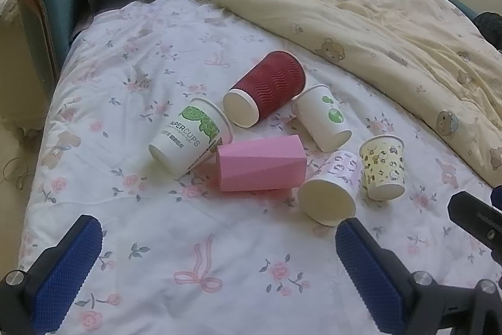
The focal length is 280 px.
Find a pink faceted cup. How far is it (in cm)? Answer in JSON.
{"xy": [261, 164], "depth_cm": 29.8}
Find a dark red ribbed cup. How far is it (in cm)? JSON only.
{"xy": [264, 88], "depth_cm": 38.8}
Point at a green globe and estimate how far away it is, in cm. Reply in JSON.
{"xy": [324, 116], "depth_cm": 36.3}
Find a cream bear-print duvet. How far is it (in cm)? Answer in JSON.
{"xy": [395, 13], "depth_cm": 71.3}
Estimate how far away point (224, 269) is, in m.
0.254
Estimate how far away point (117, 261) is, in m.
0.239
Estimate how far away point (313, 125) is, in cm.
37.4
